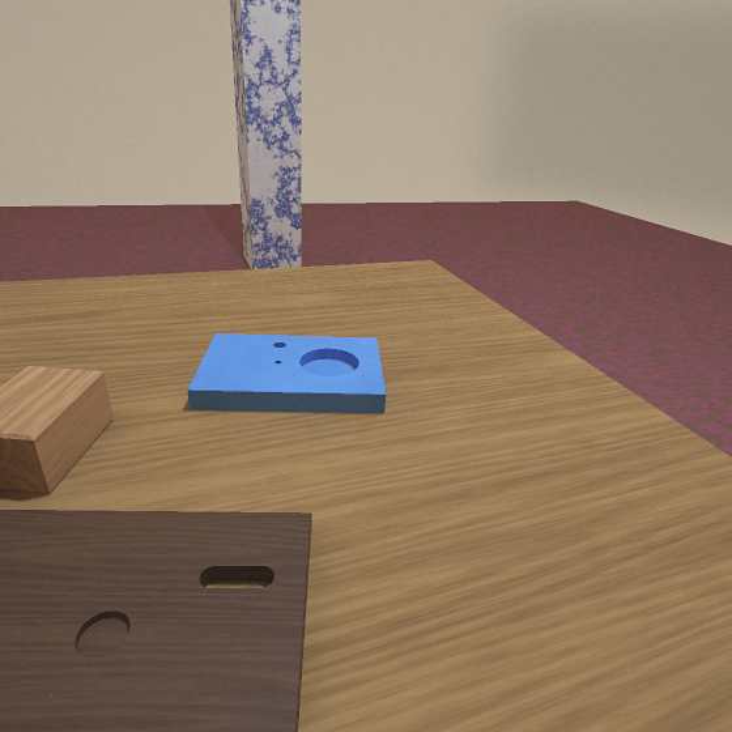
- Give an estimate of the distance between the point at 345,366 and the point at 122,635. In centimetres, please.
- 20.1 cm.
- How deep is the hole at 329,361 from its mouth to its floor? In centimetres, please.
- 0.8 cm.
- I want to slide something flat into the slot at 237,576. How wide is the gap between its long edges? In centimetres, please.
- 1.0 cm.
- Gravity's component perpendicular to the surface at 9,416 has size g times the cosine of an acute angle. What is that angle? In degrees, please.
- 0°.
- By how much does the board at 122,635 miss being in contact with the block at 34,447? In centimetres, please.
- 1.7 cm.
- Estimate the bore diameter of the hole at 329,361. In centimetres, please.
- 3.7 cm.
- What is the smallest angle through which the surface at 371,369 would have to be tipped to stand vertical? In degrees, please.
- 90°.
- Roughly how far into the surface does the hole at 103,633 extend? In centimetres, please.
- 0.3 cm.
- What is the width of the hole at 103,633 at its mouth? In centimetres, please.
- 1.6 cm.
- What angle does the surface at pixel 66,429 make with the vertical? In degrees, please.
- 0°.
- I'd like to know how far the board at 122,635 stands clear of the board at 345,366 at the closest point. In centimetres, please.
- 8.8 cm.
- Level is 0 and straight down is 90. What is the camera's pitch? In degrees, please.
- 28°.
